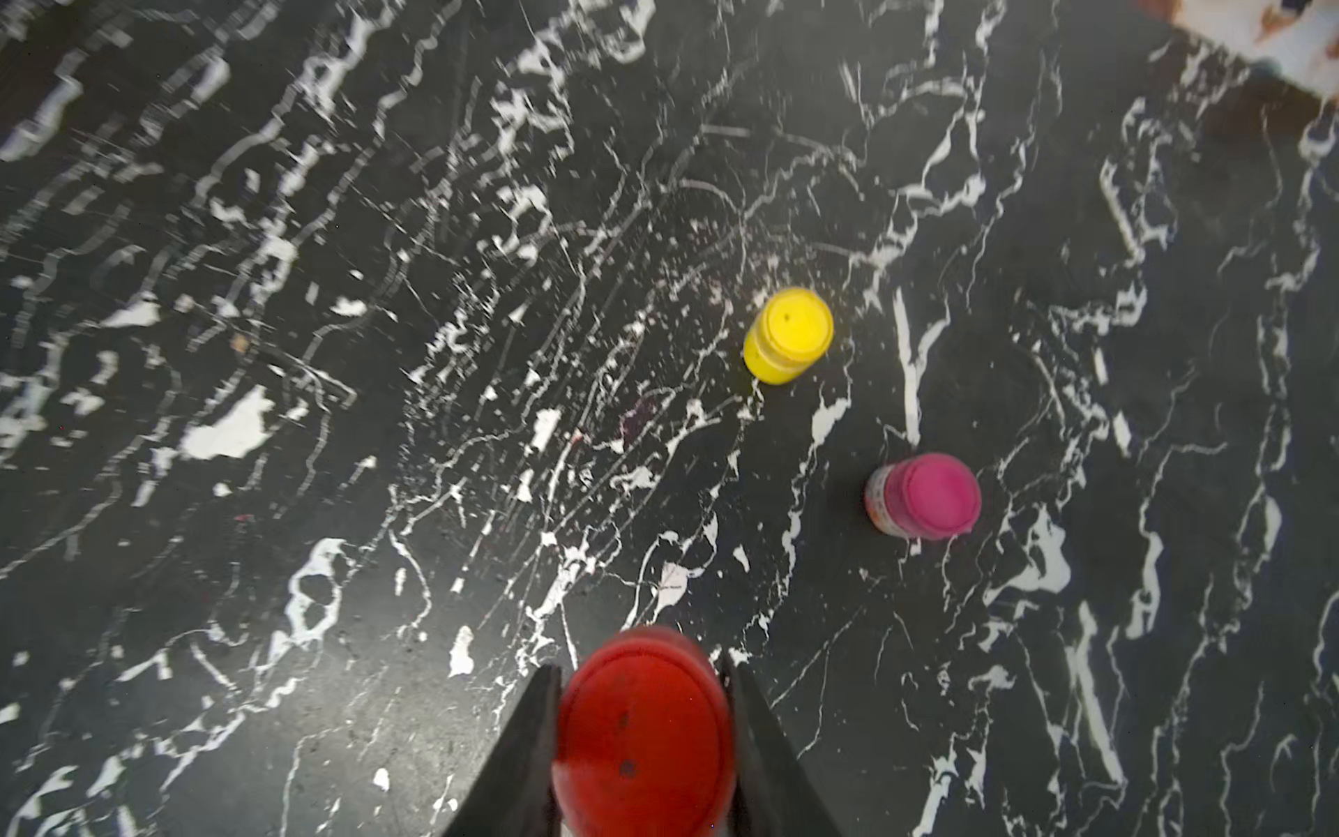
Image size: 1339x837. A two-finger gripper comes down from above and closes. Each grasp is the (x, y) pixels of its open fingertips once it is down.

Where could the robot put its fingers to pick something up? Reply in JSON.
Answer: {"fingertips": [[737, 308], [816, 388]]}

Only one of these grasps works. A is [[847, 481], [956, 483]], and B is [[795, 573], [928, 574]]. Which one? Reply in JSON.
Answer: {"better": "A", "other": "slips"}

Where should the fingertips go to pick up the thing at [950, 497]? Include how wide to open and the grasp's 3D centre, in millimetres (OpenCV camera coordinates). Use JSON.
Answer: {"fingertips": [[893, 439], [914, 561]], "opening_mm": 54, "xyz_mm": [121, 34, 224]}

